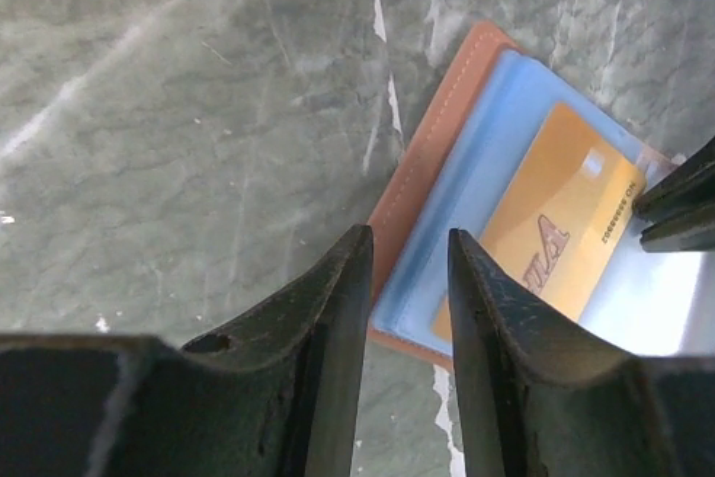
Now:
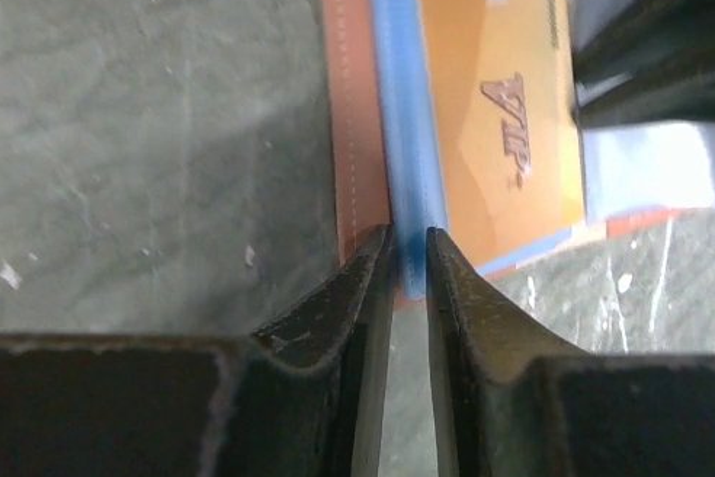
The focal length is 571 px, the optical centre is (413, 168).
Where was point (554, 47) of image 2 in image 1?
moved
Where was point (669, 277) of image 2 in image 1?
hidden
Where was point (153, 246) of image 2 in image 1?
[205, 314]
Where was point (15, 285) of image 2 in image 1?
[104, 333]
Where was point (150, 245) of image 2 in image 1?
[203, 313]
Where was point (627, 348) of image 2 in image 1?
hidden
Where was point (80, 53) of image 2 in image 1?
[169, 169]
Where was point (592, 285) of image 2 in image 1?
hidden
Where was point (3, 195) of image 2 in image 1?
[105, 268]
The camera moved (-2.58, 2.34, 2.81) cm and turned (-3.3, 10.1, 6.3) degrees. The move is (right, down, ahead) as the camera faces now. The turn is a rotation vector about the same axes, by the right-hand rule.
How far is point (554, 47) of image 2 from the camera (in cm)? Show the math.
In image 1: it moved, so can't triangulate
Depth by eye ≈ 17.0 cm
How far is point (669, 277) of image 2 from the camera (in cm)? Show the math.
In image 1: hidden, so can't triangulate
Depth by eye ≈ 24.1 cm
